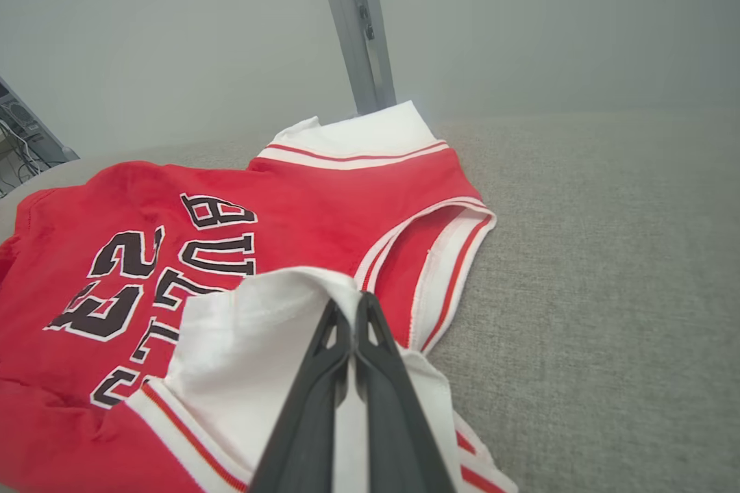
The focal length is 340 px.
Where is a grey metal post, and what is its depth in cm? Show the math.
Location: (365, 54)
Opposite edges: (343, 58), (387, 48)
Apparent span = sqrt((387 - 343)^2 + (58 - 48)^2) = 45 px
Real span ≈ 7.1 cm
Depth = focal length * real span / apparent span = 340 * 7.1 / 45 = 53.6 cm
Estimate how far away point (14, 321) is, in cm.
23.1
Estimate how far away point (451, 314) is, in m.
0.153
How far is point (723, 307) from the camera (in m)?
0.132
